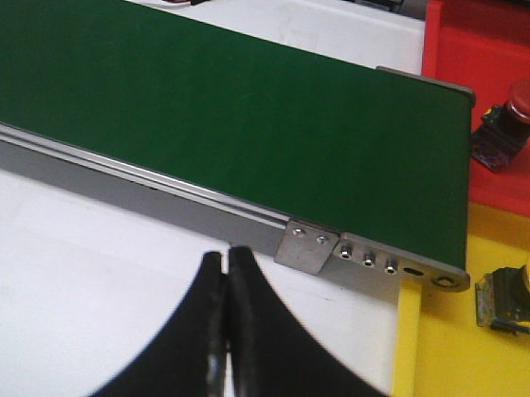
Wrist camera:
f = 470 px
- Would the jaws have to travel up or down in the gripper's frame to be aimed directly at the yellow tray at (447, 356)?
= down
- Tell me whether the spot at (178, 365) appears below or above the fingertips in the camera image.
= below
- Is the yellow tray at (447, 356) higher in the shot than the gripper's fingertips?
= no
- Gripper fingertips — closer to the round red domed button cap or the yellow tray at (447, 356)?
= yellow tray
